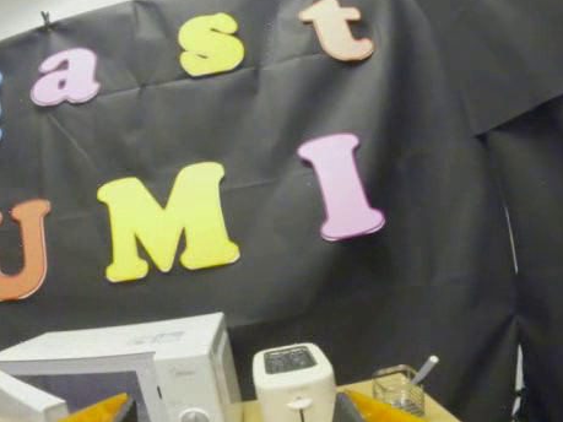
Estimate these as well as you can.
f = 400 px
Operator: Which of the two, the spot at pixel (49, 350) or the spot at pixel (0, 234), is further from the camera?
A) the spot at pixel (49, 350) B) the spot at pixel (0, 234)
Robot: B)
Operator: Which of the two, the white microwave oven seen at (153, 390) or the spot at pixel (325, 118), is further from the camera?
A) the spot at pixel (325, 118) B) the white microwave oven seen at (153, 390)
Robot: A)
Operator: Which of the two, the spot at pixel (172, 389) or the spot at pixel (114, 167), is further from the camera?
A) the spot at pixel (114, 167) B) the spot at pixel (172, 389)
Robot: A)
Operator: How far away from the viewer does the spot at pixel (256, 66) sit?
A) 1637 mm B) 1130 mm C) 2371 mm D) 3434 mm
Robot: B)
